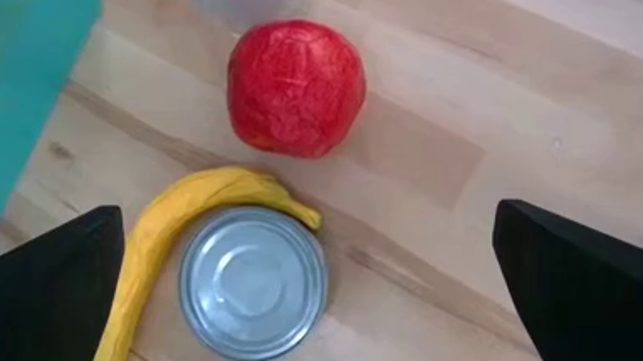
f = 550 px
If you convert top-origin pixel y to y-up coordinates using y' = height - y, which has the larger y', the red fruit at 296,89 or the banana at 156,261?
the red fruit
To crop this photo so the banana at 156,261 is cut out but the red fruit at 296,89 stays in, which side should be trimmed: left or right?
left
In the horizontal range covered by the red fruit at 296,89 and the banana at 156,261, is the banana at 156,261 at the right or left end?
left
